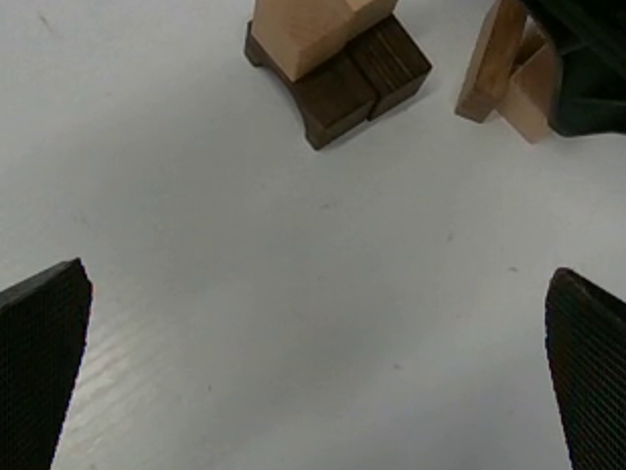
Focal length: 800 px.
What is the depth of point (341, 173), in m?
0.368
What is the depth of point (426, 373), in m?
0.346
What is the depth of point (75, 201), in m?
0.343
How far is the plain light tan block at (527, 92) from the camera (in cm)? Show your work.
True size ≈ 3.9 cm
Endpoints: (524, 136), (531, 57)
Size in pixels = sqrt((531 - 524)^2 + (136 - 57)^2) = 79 px
Depth = focal length * true size / size in pixels = 800 * 3.9 / 79 = 39.5 cm
